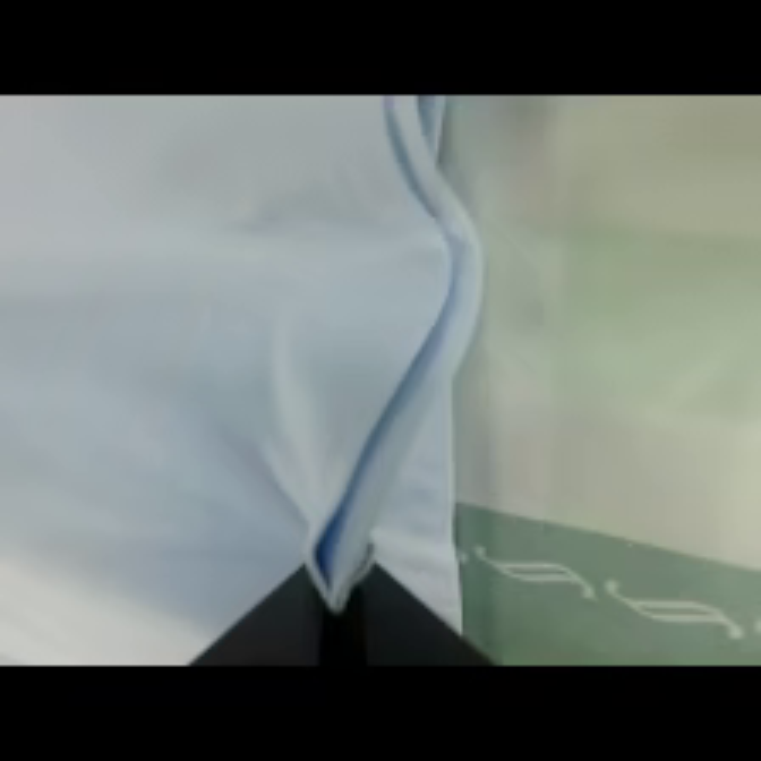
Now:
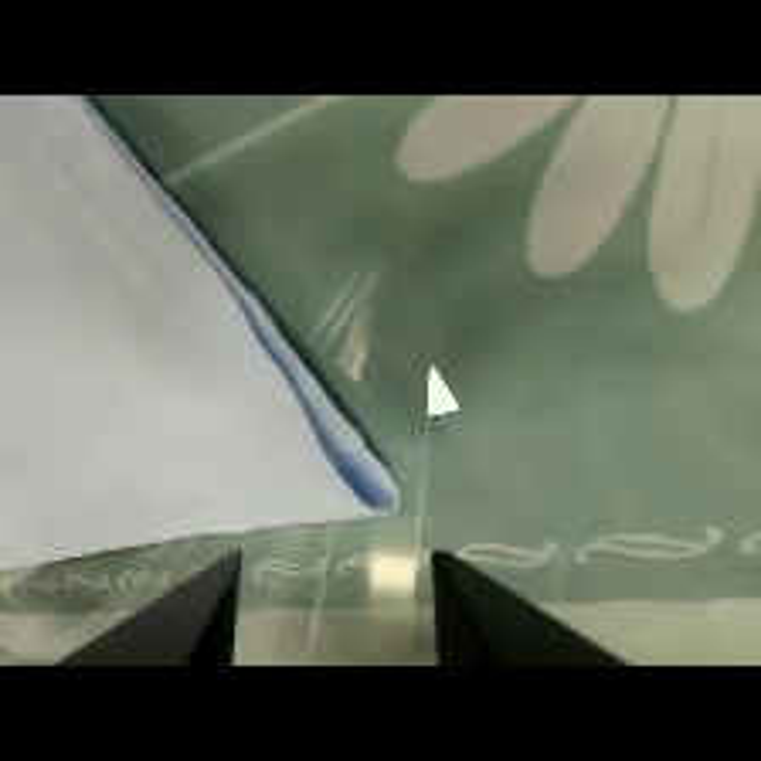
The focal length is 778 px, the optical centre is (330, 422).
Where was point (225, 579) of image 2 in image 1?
on the gripper
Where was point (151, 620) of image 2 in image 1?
on the gripper
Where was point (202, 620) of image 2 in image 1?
on the gripper
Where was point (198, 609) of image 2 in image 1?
on the gripper
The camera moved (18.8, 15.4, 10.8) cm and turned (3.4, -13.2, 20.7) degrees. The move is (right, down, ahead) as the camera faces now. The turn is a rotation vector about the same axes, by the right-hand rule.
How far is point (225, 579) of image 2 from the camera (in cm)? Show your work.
In image 1: it moves with the camera, so can't triangulate
Depth by eye: about 17.2 cm
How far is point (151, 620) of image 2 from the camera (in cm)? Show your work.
In image 1: it moves with the camera, so can't triangulate
Depth by eye: about 14.8 cm
